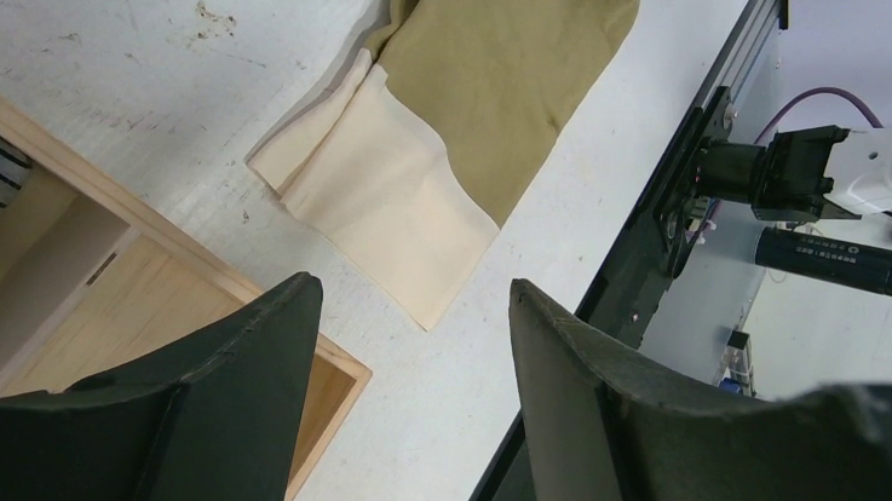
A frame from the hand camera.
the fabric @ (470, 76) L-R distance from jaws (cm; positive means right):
2.4
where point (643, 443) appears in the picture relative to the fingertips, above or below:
below
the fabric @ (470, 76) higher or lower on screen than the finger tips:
higher
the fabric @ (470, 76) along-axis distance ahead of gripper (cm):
15.8
